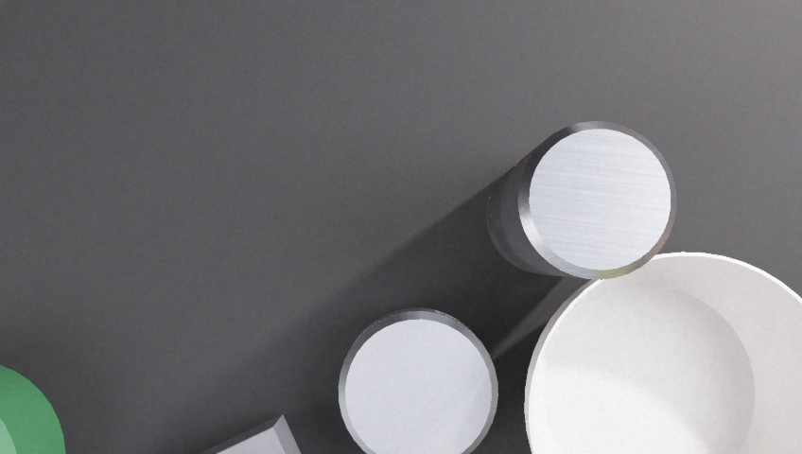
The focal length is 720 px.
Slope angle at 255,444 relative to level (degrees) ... 0
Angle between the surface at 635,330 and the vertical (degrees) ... 90
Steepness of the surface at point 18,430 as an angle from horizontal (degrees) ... 90
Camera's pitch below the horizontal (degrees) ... 87
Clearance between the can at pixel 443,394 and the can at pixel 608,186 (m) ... 0.044
